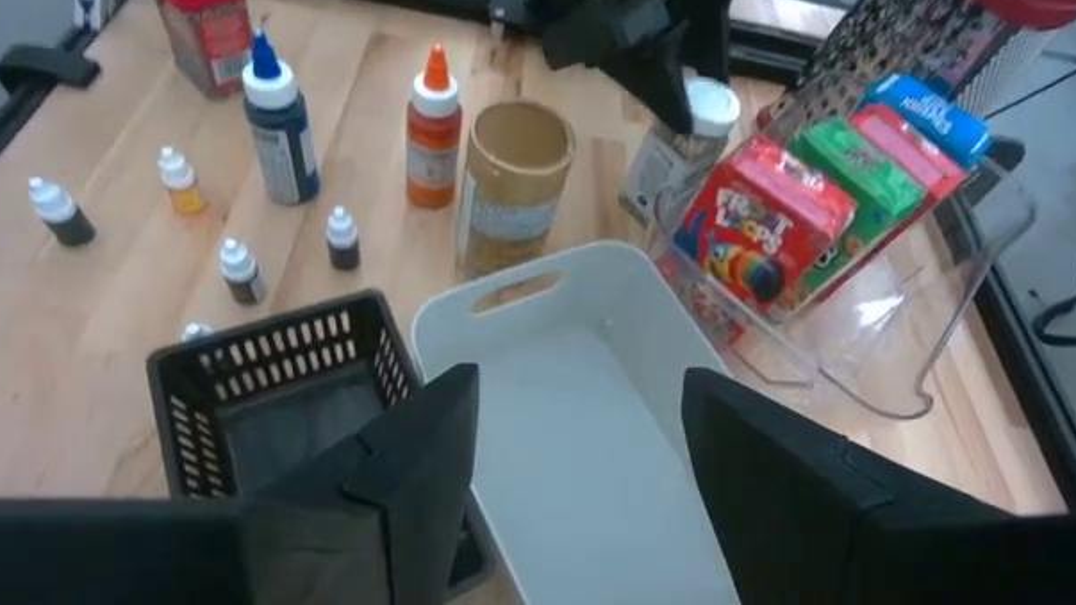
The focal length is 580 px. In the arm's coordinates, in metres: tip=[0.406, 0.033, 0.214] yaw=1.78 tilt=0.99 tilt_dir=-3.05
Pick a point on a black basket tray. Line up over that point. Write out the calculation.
Black basket tray: pixel (266, 389)
Spot straight below the gripper: (492, 561)
Offset right in the picture ≈ -0.123 m
Offset up in the picture ≈ 0.090 m
Picture right, in the arm's axes = (cos(yaw), sin(yaw)) = (cos(1.78), sin(1.78)) = (-0.208, 0.978)
Picture up, in the arm's axes = (-sin(yaw), cos(yaw)) = (-0.978, -0.208)
Move = offset right × picture right + offset up × picture up = -0.123 × (-0.208, 0.978) + 0.090 × (-0.978, -0.208) = (-0.062, -0.139) m
Target = tip + move = (0.406, 0.033) + (-0.062, -0.139) = (0.344, -0.106) m
Distance to move = √((-0.062)² + (-0.139)²) = 0.152 m
Lined up before moving (within 0.02 m)? 0.152 ≥ 0.02, so no
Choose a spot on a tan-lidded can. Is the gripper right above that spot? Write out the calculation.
Tan-lidded can: pixel (520, 143)
Spot straight below the gripper: (492, 561)
Offset right in the picture ≈ -0.001 m
Offset up in the picture ≈ 0.206 m
Picture right, in the arm's axes = (cos(yaw), sin(yaw)) = (cos(1.78), sin(1.78)) = (-0.208, 0.978)
Picture up, in the arm's axes = (-sin(yaw), cos(yaw)) = (-0.978, -0.208)
Move = offset right × picture right + offset up × picture up = -0.001 × (-0.208, 0.978) + 0.206 × (-0.978, -0.208) = (-0.201, -0.044) m
Target = tip + move = (0.406, 0.033) + (-0.201, -0.044) = (0.205, -0.011) m
Distance to move = √((-0.201)² + (-0.044)²) = 0.206 m
Lined up (within 0.02 m)? 0.206 ≥ 0.02, so no
